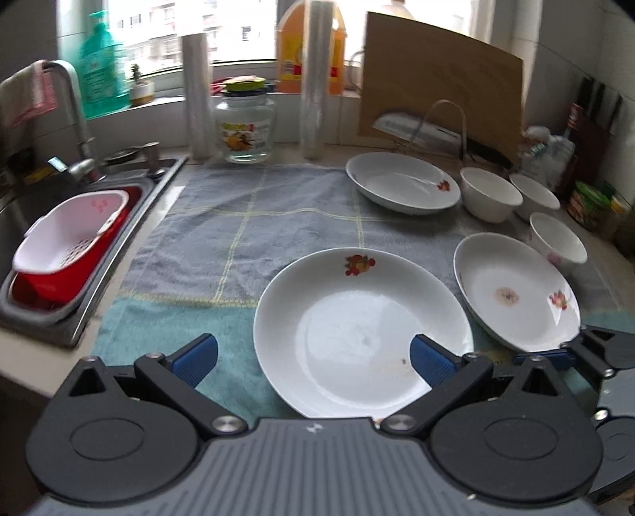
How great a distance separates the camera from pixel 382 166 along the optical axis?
0.487 meters

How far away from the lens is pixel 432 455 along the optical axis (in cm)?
4.7

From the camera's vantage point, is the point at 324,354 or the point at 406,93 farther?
the point at 406,93

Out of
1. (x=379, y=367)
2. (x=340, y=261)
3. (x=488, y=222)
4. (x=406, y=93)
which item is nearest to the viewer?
(x=379, y=367)

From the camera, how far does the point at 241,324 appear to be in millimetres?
253

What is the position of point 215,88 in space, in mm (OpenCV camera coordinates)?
(-205, -369, 510)

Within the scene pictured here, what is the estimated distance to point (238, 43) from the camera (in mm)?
551

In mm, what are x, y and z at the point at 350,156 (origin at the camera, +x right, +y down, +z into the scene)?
(71, -215, 551)

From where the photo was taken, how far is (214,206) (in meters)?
0.389

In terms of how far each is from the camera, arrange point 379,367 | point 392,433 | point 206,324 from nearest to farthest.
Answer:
1. point 392,433
2. point 379,367
3. point 206,324

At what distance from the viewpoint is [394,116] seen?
0.469 meters

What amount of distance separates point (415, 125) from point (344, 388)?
0.465 meters

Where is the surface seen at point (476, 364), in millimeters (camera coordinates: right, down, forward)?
(52, 32, 82)

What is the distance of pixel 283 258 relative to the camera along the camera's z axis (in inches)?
12.52

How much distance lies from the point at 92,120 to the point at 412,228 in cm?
74.3

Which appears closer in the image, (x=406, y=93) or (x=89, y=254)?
(x=89, y=254)

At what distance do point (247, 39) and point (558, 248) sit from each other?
2.558ft

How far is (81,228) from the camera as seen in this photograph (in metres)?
0.434

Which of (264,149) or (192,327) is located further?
(264,149)

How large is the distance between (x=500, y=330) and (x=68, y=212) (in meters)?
0.690

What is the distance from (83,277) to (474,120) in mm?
708

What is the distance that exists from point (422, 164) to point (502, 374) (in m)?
0.473

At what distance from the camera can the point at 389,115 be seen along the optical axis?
46.8 cm
